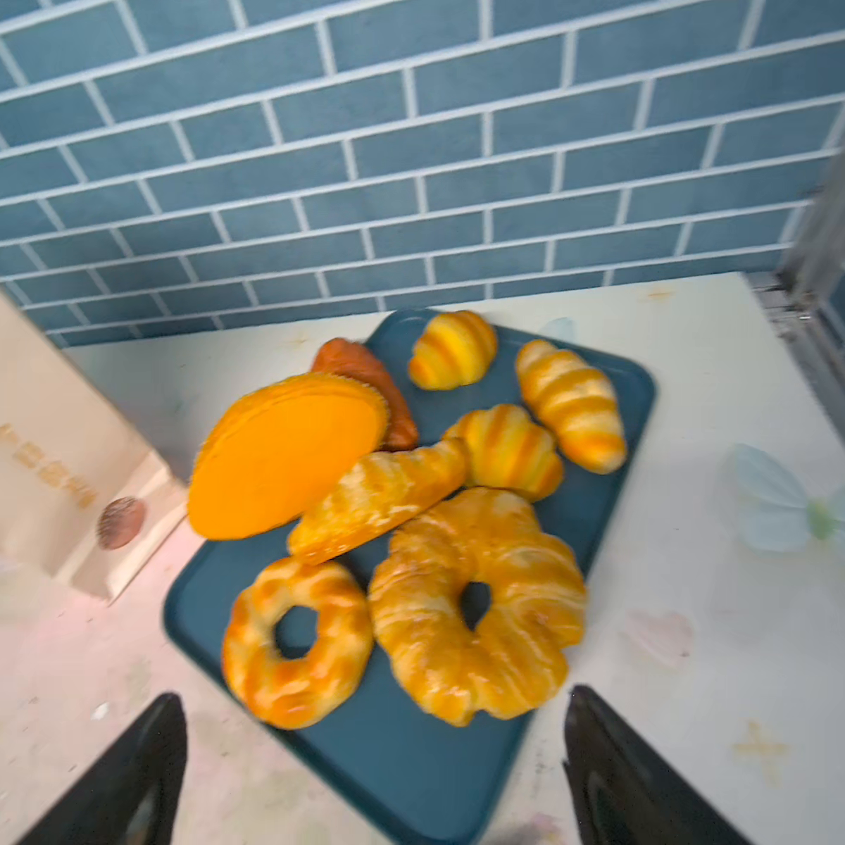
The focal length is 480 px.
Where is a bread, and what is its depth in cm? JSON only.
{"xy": [498, 667], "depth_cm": 27.2}
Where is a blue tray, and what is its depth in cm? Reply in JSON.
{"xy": [418, 772], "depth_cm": 28.6}
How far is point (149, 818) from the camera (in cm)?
8.0
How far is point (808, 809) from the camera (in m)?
0.25
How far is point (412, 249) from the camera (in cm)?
51.7
